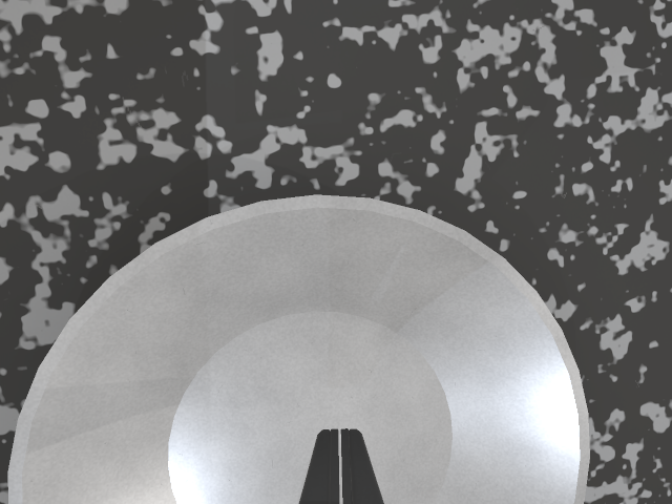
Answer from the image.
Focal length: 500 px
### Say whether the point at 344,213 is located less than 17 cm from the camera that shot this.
Yep

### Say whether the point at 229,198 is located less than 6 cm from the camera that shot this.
Nope

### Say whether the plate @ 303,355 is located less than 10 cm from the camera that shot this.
Nope

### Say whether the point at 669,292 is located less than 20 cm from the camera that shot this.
Yep

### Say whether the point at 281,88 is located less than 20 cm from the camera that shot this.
Yep

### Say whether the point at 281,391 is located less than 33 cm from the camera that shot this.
Yep

